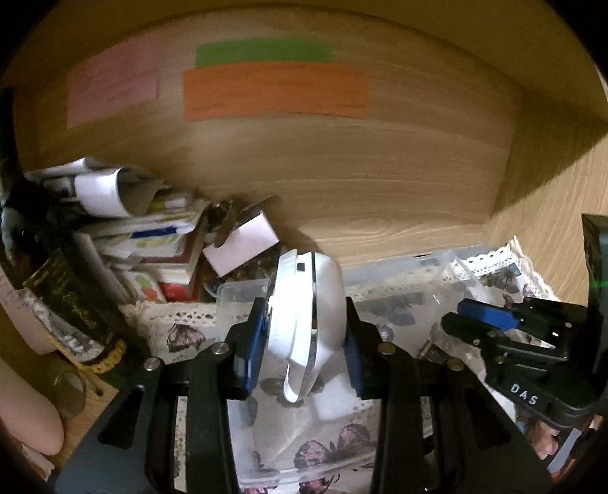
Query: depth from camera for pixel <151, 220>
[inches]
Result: 6.7
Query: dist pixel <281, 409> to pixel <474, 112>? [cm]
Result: 45.1
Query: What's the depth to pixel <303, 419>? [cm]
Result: 15.9
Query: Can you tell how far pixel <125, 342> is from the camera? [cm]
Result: 15.4
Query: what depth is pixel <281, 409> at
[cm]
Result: 16.7
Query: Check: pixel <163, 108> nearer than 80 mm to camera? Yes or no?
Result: no
